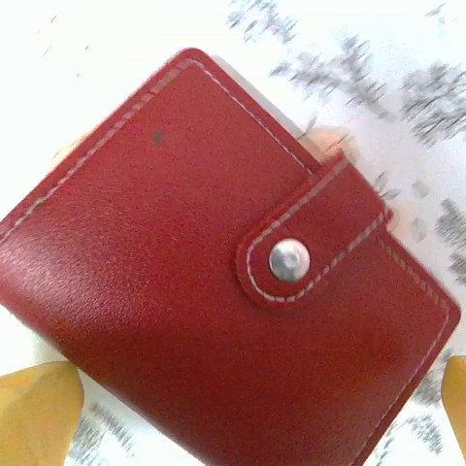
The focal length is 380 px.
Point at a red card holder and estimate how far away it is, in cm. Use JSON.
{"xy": [135, 259], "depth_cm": 8.3}
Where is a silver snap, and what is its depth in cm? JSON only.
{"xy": [288, 259], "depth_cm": 8.8}
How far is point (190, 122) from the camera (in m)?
0.086
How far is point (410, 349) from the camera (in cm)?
9.8
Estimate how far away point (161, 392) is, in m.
0.086
